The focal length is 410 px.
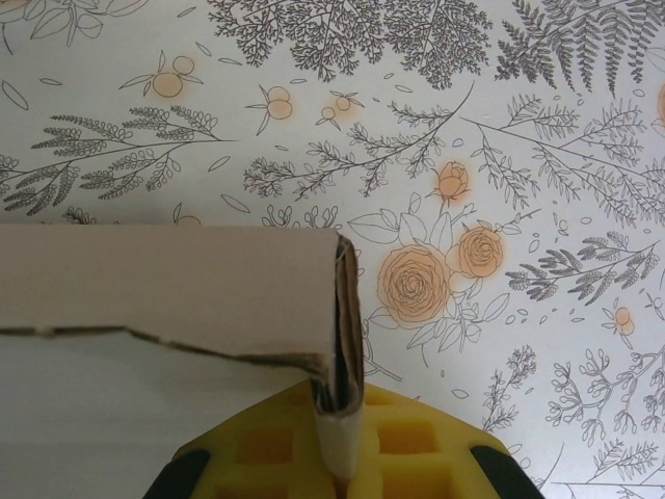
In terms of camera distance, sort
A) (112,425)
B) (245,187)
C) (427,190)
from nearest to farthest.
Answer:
(112,425) → (245,187) → (427,190)

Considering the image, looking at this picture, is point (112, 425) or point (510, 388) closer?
point (112, 425)

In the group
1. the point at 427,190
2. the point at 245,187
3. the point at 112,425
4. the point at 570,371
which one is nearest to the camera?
the point at 112,425

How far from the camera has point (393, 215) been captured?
197 mm

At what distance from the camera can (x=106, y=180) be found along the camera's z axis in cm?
16.2

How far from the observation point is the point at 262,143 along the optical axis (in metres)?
0.18

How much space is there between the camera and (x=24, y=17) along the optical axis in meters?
0.16

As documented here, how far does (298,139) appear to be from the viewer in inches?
7.28

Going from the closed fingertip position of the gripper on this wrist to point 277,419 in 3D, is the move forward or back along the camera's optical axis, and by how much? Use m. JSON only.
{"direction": "back", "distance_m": 0.020}

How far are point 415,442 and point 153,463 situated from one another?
0.444 ft

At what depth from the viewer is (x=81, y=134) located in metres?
0.16

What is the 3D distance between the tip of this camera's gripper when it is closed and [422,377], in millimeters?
117

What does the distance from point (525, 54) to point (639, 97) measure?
0.09 metres

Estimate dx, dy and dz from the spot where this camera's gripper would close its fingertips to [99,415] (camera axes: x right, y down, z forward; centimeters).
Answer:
(-8.7, 2.5, 5.2)

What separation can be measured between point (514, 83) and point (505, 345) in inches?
5.57

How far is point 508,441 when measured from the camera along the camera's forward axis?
21.2 cm

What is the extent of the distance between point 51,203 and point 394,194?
0.14 m

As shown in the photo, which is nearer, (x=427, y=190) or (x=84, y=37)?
(x=84, y=37)

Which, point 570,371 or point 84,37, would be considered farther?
point 570,371

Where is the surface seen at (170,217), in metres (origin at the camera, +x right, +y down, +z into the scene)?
(-0.069, -0.013, 0.169)

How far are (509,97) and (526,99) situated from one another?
0.036ft

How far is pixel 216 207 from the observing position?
17.4cm

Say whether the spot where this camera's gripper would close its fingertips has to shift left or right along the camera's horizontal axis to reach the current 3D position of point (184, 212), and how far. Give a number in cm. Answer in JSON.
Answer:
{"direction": "left", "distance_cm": 6.5}

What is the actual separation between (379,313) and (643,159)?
0.19 meters

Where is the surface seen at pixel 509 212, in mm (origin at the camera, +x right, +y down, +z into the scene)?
(93, -20, 216)

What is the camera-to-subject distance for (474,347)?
0.680 ft

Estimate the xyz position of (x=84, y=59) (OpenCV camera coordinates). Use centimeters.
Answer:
(-10.1, -7.6, 16.1)
